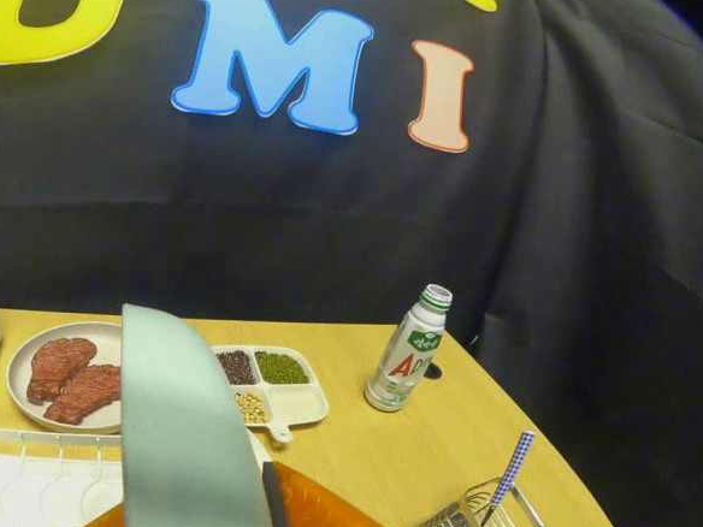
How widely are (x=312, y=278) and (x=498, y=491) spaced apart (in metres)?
0.594

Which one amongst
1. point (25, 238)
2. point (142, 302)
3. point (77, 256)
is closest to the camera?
point (25, 238)

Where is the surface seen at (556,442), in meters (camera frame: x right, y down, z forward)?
(0.573, 0.474, 0.820)

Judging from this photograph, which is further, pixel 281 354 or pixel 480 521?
pixel 281 354

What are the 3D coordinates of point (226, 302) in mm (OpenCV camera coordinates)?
(-236, 84, 719)

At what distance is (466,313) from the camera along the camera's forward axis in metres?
1.056

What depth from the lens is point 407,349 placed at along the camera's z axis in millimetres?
475

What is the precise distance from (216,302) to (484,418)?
0.532m

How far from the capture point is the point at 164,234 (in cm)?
60.4

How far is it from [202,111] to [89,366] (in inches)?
18.77

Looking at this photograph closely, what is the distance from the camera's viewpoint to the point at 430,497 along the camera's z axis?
1.228ft

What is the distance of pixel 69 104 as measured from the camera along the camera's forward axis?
17.21 inches

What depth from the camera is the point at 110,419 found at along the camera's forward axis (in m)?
0.316

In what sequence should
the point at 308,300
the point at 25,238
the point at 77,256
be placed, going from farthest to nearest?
1. the point at 308,300
2. the point at 77,256
3. the point at 25,238

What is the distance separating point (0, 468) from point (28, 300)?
398mm

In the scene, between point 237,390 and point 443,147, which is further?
point 443,147

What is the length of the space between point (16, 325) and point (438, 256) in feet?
2.885

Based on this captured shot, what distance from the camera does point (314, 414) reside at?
44.6 centimetres

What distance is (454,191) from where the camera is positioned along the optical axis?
904 mm

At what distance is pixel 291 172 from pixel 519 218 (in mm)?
636

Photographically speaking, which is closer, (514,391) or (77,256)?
(77,256)

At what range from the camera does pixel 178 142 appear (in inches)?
22.17

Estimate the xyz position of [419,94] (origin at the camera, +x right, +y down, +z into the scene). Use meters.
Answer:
(0.173, -0.418, 0.781)
